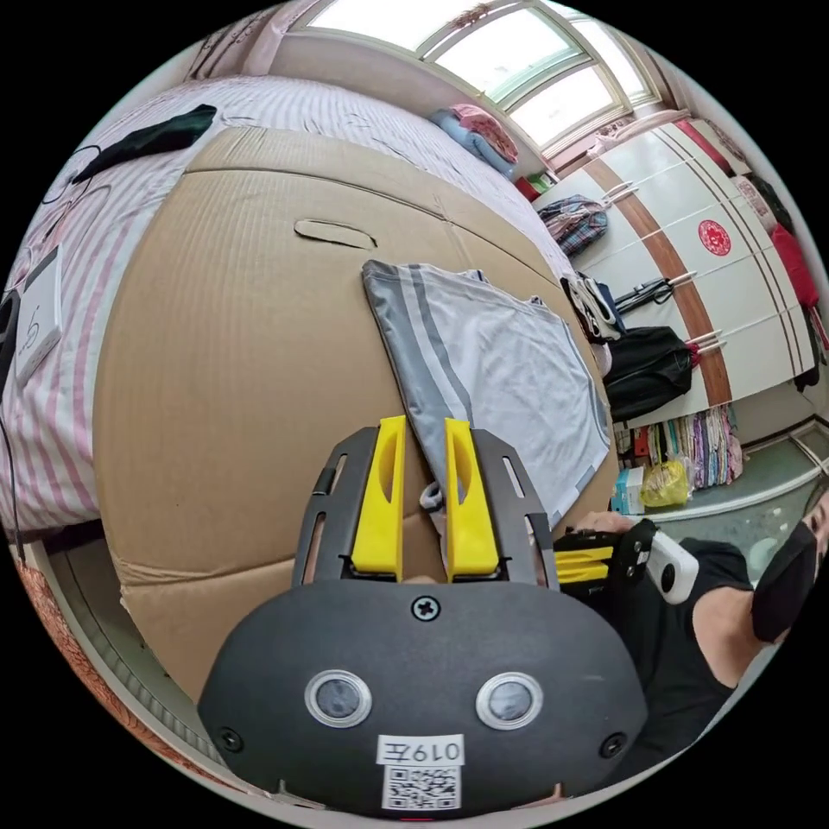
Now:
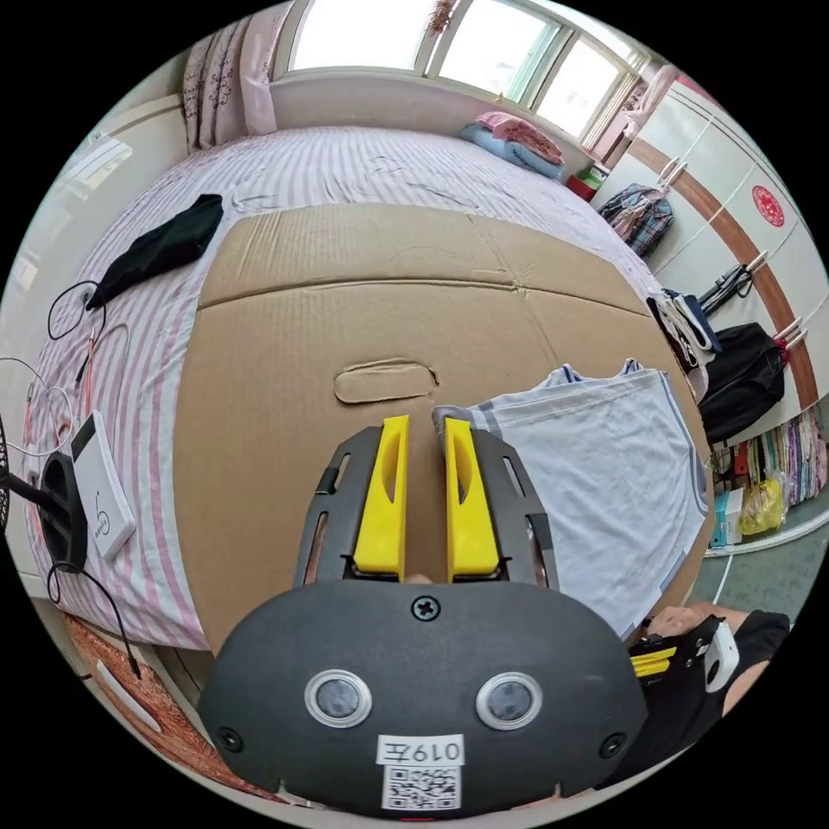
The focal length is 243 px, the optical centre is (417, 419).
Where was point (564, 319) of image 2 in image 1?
[481, 252]
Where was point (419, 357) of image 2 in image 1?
[363, 229]
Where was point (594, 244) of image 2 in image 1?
[522, 227]
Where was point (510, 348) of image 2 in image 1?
[435, 248]
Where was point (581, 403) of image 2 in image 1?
[490, 298]
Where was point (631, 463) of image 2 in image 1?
[534, 359]
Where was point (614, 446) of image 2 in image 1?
[518, 338]
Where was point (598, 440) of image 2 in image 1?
[503, 328]
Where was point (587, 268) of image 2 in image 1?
[510, 235]
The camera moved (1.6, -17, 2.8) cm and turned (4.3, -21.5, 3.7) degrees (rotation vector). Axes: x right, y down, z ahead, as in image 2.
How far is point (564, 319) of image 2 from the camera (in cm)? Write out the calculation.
Same point in image 1: (481, 252)
Lens distortion: too large to triangulate
Estimated depth: about 37.0 cm
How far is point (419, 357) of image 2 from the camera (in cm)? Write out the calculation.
Same point in image 1: (363, 229)
Lens distortion: too large to triangulate
Estimated depth: about 27.5 cm
